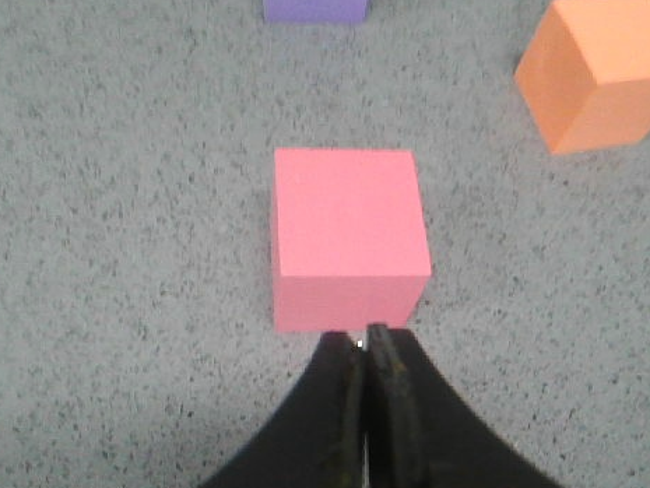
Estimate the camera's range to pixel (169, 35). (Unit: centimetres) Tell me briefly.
Estimated at 39.3 centimeters.
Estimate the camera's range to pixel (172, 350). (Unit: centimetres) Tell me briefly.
Estimated at 30.5 centimeters.
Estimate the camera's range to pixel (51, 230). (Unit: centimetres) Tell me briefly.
Estimated at 32.7 centimeters.
